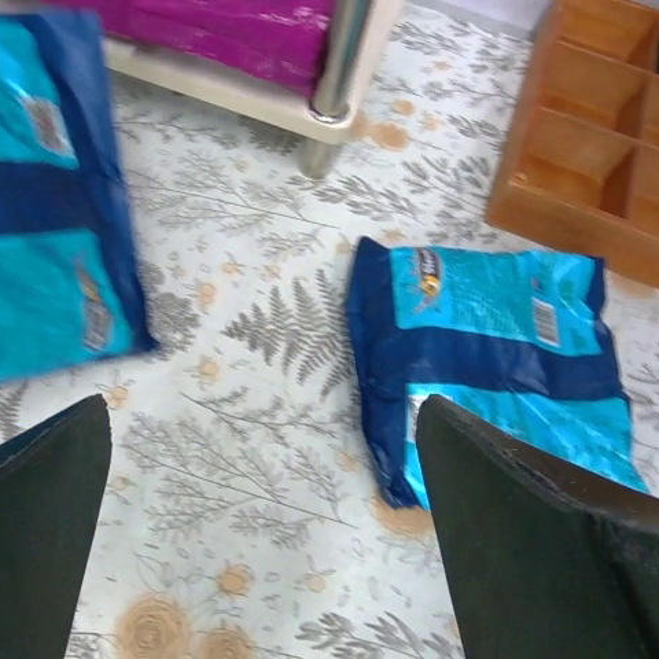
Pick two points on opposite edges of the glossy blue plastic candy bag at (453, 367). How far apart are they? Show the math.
Physical size ≈ 17.5 cm
Opposite edges: (357, 375), (614, 354)
Size in the image = sqrt((614 - 357)^2 + (375 - 354)^2) = 258 px
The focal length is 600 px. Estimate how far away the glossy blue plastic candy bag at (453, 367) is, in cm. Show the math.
Distance from the camera = focal length * physical size / size in the image = 600 * 17.5 / 258 = 40.7 cm
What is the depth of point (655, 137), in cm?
51.4
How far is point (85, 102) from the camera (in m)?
0.294
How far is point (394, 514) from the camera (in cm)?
36.8
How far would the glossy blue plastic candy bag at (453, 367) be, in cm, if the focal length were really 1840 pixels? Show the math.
Distance from the camera = focal length * physical size / size in the image = 1840 * 17.5 / 258 = 124.8 cm
